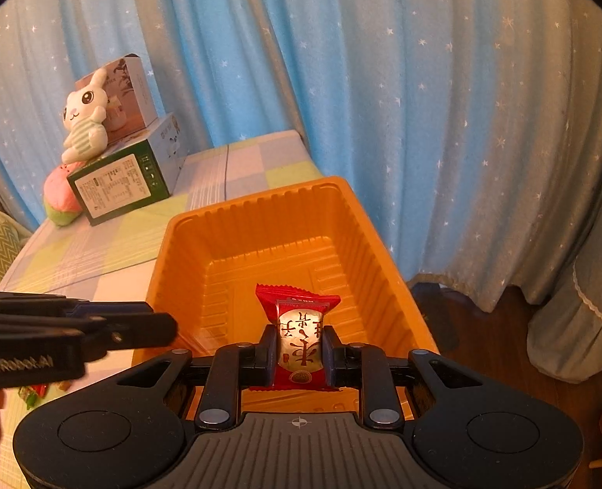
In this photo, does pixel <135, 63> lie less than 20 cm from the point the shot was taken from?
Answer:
no
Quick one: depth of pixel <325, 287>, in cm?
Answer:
29.6 cm
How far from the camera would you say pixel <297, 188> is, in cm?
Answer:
32.9 cm
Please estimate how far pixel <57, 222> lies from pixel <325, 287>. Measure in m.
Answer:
0.660 m
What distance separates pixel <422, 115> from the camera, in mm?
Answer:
667 mm
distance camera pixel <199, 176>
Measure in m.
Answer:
0.559 m
